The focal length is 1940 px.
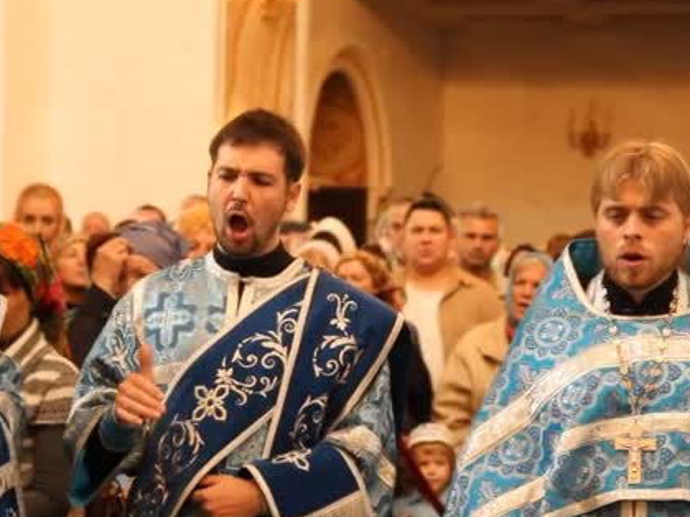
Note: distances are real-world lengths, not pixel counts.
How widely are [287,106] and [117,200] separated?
8.86ft

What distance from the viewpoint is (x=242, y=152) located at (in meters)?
4.04

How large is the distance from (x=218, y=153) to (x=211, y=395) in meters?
0.51

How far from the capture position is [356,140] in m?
19.8

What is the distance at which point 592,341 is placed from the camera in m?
3.99

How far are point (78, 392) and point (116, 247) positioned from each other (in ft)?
9.53

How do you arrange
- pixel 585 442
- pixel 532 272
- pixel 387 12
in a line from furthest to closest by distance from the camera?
pixel 387 12 > pixel 532 272 > pixel 585 442

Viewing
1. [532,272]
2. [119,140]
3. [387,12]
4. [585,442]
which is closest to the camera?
[585,442]

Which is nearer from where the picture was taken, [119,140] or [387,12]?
[119,140]

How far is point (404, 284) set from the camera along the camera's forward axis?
26.5 feet

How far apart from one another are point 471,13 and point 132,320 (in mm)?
17499

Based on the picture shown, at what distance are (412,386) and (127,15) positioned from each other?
336 inches

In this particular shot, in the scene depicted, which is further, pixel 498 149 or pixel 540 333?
pixel 498 149

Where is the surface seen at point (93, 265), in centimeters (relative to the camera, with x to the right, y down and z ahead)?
(-90, 3, 699)

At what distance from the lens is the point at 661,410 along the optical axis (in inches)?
154

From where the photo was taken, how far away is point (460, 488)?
4087mm

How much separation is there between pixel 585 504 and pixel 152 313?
3.21 ft

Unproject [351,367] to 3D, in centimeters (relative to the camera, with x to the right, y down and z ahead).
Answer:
(1, 23, 406)

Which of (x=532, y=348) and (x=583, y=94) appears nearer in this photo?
(x=532, y=348)

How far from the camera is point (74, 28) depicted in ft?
45.4

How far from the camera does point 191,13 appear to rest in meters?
14.3

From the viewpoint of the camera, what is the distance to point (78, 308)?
6.78 meters

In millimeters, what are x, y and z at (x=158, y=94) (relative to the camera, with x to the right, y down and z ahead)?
(-1365, -1202, 14275)
